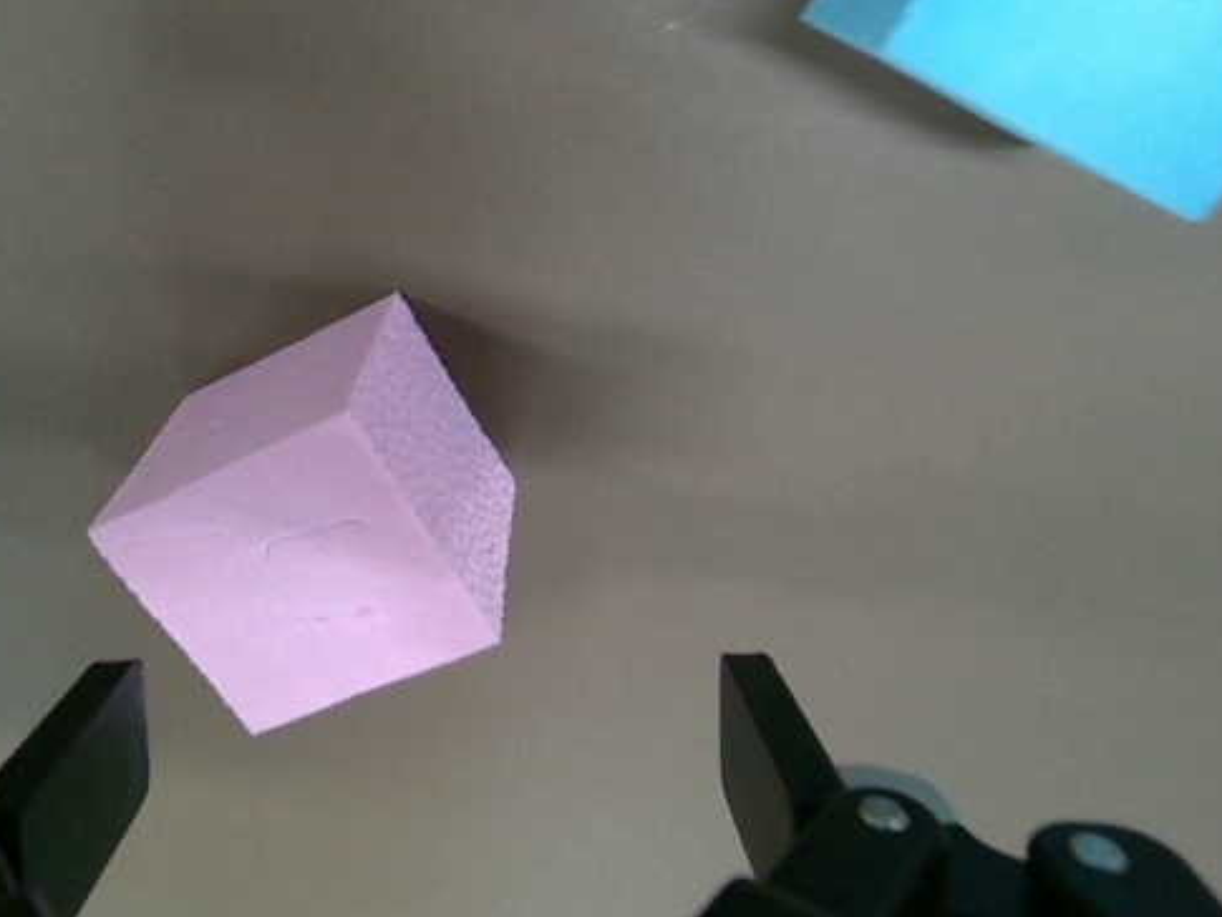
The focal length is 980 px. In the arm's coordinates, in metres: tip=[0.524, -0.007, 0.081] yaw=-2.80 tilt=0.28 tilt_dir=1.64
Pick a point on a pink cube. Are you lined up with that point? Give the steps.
Pink cube: pixel (308, 527)
Spot straight below the gripper: (449, 579)
Gap right in the image: about -0.027 m
Gap up in the image: about 0.012 m
Image right, in the arm's axes = (cos(yaw), sin(yaw)) = (cos(-2.80), sin(-2.80)) = (-0.942, -0.335)
Image up, in the arm's axes = (-sin(yaw), cos(yaw)) = (0.335, -0.942)
Move = gap right * image right + gap up * image up = -0.027 * (-0.942, -0.335) + 0.012 * (0.335, -0.942) = (0.029, -0.002) m
Goal = tip + move = (0.524, -0.007) + (0.029, -0.002) = (0.553, -0.009) m
Length of the move = sqrt(0.029^2 + (-0.002)^2) = 0.029 m
Lined up (within 0.02 m)? 0.029 >= 0.02, so no
